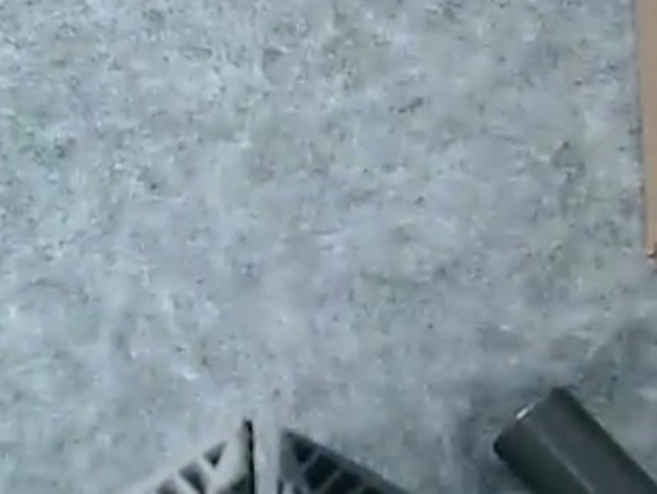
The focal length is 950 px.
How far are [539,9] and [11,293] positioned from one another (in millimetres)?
127

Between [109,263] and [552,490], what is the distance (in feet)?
0.302

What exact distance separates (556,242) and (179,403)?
80 mm

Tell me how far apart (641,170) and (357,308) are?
0.067 metres

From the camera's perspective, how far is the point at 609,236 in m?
0.190

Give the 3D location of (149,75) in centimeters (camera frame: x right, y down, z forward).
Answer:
(-3.6, -3.5, 19.9)

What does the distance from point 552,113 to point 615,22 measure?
30 mm

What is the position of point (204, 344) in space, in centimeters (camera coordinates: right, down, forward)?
(-2.3, 1.8, 17.8)

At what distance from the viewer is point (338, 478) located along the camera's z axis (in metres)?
0.116

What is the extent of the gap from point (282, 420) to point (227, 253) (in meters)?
0.034

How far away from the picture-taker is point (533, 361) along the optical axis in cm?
17.8

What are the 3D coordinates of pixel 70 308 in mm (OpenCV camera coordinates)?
(-48, 12, 181)

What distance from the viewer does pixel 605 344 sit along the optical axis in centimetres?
17.9

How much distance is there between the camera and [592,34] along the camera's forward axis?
0.212 meters

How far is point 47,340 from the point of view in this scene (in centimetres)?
17.9

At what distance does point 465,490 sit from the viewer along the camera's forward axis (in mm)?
167

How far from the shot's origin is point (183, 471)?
0.372ft

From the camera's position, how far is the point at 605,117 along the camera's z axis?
0.664 ft
